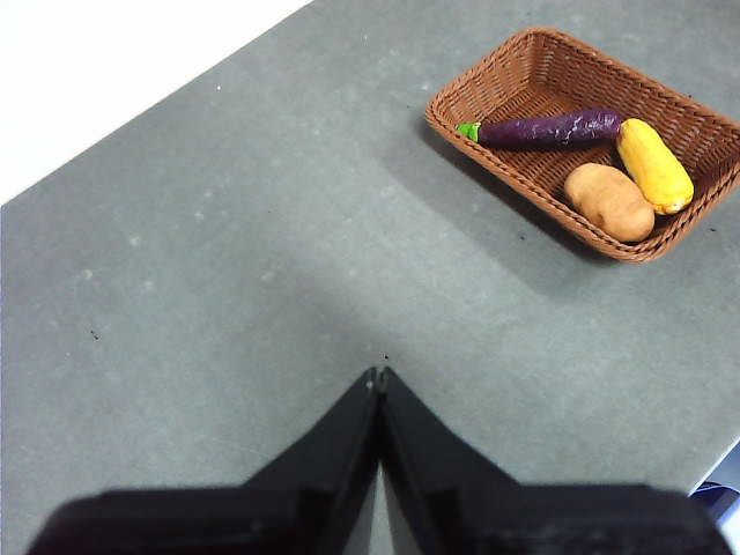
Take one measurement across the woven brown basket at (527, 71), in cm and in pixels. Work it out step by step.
Real size: about 28.9 cm
Edges: (457, 77), (710, 209)
Size in the image = sqrt((710 - 457)^2 + (209 - 77)^2) = 285 px
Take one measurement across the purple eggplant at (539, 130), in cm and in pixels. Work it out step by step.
Real size: about 3.2 cm
Edges: (538, 116), (542, 147)
Size in the image = sqrt((542 - 538)^2 + (147 - 116)^2) = 31 px
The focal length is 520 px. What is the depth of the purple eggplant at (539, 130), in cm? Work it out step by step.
Depth = focal length * real size / size in the image = 520 * 3.2 / 31 = 53.7 cm
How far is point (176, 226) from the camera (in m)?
0.639
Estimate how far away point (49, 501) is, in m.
0.495
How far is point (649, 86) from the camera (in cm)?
53.5
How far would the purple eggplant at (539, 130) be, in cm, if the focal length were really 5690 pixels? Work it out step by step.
Depth = focal length * real size / size in the image = 5690 * 3.2 / 31 = 587.4 cm
